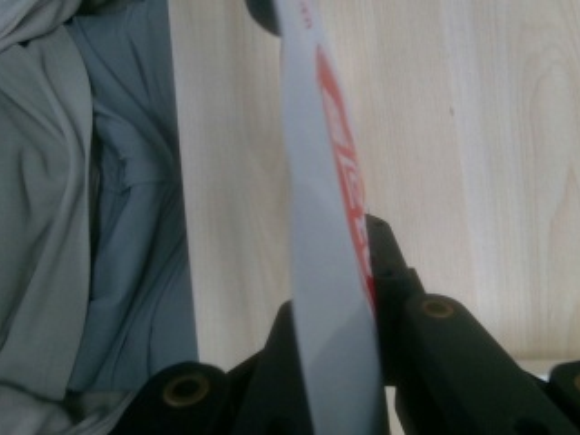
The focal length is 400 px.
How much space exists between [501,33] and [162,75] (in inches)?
10.48

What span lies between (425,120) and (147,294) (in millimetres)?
276

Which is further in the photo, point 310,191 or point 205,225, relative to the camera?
point 205,225

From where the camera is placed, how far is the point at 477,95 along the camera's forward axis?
10.04 inches

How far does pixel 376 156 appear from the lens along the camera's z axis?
0.265 m

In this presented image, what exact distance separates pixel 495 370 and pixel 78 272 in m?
0.342

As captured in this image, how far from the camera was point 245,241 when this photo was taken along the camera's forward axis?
0.911 feet

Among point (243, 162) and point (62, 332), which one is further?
point (62, 332)

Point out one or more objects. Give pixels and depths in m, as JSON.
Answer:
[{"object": "pouch", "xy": [325, 198], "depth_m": 0.076}]

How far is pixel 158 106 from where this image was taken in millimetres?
345

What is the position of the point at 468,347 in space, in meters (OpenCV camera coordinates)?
(0.028, 0.020, 0.059)

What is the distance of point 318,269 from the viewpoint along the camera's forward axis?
2.84 inches

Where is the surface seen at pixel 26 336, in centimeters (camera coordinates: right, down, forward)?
(-21.4, 9.7, 33.3)

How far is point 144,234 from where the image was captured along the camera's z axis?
0.340 meters

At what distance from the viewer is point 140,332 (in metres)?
0.362

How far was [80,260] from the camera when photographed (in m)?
0.329

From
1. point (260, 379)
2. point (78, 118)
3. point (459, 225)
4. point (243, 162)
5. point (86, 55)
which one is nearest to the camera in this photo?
point (260, 379)

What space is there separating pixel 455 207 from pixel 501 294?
64 millimetres
